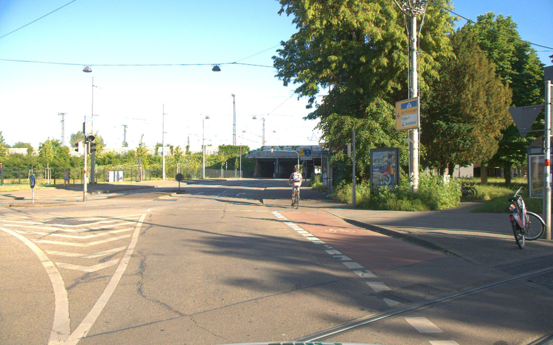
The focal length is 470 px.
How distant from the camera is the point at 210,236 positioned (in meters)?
11.0

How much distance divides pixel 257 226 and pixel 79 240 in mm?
5010

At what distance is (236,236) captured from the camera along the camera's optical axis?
439 inches

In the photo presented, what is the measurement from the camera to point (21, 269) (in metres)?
7.19

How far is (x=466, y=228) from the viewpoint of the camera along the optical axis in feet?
40.7

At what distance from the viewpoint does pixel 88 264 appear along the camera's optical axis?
7.73m

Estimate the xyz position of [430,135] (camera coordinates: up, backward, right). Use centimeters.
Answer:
(200, -2856, 915)

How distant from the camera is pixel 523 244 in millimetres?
9346

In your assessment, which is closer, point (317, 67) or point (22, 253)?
point (22, 253)

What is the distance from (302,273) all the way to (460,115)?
2245 centimetres

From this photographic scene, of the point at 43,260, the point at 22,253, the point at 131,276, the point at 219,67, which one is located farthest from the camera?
the point at 219,67

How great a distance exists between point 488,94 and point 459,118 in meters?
2.19

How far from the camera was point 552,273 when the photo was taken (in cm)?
728

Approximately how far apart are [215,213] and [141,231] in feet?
21.1

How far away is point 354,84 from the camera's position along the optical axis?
986 inches

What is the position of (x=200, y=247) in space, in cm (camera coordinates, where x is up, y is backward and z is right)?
(-149, -925, -161)

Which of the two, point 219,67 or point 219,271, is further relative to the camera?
point 219,67

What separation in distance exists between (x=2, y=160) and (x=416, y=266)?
5436 cm

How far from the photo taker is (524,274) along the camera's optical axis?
735 cm

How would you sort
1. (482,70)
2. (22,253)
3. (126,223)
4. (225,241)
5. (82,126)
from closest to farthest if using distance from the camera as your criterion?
(22,253) → (225,241) → (126,223) → (82,126) → (482,70)

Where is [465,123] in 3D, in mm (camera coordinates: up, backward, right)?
(2487, -26012, 10283)

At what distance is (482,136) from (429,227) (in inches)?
601

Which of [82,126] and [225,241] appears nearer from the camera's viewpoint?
[225,241]
